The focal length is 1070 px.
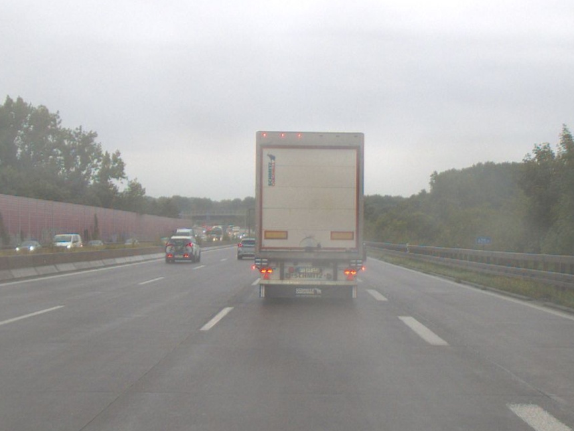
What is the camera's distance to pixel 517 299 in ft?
91.6

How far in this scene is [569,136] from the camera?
138ft

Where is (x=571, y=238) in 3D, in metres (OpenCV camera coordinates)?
(10.75, 0.84, 40.08)

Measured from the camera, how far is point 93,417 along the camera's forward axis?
9.22m

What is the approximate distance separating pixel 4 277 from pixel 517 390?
94.4 feet

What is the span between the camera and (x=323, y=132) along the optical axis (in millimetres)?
24668

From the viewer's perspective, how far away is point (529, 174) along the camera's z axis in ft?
165

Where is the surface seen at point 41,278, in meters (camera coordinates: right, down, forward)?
(-8.79, 2.16, 38.76)

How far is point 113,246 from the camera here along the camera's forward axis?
6128 centimetres

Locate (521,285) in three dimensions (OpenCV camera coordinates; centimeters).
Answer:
(667, 189, 3017)

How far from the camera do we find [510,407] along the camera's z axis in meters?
9.98

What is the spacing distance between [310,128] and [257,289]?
12.3 ft

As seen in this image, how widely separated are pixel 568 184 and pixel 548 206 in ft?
21.4

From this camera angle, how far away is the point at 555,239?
4050 cm

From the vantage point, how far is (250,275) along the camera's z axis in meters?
24.6

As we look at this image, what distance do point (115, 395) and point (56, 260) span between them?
35.3 m
